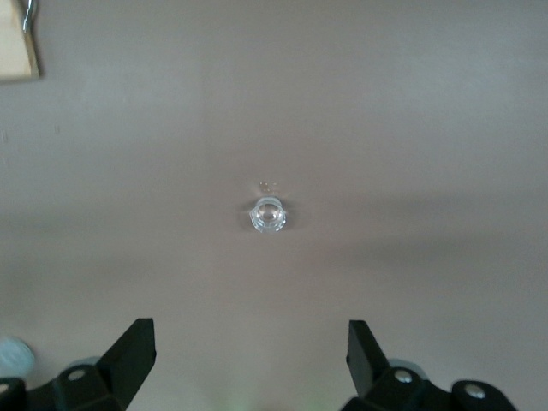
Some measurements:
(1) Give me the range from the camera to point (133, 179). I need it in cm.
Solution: 52.7 centimetres.
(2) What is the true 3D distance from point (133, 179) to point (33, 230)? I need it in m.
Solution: 0.194 metres.
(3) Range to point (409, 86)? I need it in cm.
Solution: 49.8 centimetres.
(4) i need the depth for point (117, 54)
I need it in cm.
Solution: 48.4 centimetres.
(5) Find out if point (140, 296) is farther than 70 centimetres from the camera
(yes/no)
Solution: No.
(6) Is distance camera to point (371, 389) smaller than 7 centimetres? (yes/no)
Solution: No.
